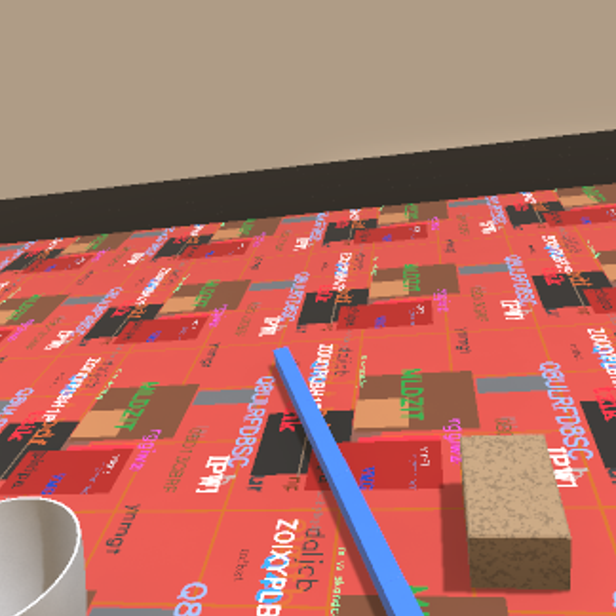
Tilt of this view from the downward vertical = 65°
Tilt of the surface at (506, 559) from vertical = 0°
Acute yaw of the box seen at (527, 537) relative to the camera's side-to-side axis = 82°
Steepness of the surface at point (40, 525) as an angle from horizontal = 79°
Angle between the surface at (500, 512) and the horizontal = 0°
